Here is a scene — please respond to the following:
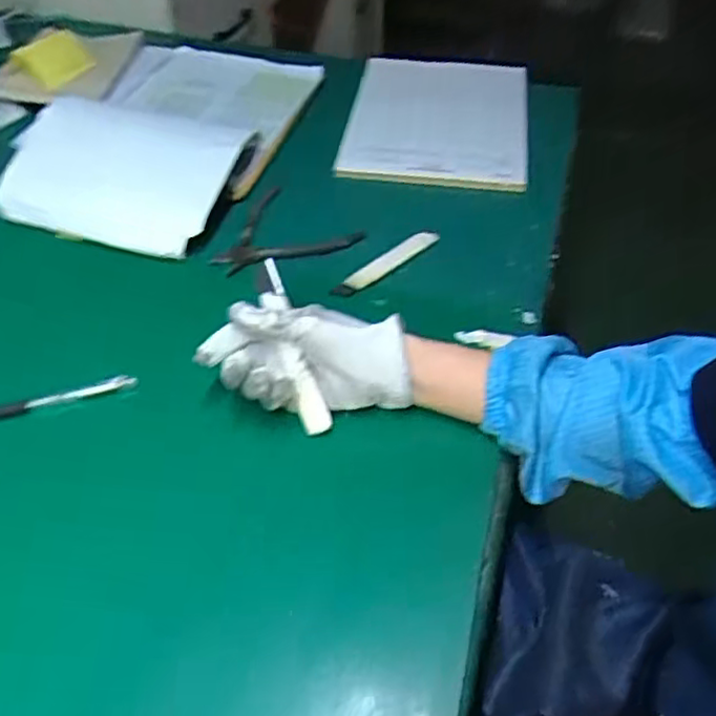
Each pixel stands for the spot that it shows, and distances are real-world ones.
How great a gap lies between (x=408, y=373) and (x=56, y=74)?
0.704 m

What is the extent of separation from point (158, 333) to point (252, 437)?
0.855ft

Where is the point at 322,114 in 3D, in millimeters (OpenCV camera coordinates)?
(-37, -258, 735)

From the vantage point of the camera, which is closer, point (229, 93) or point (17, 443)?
point (17, 443)

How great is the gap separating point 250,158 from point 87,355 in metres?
0.293

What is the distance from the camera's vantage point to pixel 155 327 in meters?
0.721

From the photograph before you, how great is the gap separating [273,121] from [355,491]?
484mm

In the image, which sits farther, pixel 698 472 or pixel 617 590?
pixel 617 590

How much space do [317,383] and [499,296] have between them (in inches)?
8.08

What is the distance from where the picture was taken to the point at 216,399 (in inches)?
20.46

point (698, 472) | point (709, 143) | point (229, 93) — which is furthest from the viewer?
point (709, 143)

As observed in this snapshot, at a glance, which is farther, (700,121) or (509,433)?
(700,121)

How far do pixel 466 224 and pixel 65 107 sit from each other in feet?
1.514

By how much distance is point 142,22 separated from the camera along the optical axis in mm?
1241

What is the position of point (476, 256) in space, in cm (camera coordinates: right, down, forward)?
(11.5, -9.8, 67.3)

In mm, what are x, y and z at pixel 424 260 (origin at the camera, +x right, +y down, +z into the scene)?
(64, -93, 660)

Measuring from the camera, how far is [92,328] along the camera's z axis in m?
0.754

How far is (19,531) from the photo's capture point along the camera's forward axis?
0.516m

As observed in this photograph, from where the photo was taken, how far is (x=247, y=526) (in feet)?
1.706

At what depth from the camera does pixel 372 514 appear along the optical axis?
522 millimetres

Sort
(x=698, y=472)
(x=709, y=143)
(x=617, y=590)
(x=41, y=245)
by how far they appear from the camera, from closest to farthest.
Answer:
(x=698, y=472) < (x=617, y=590) < (x=41, y=245) < (x=709, y=143)

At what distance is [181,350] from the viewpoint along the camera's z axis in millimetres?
733

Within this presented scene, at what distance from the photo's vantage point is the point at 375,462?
1.718 feet
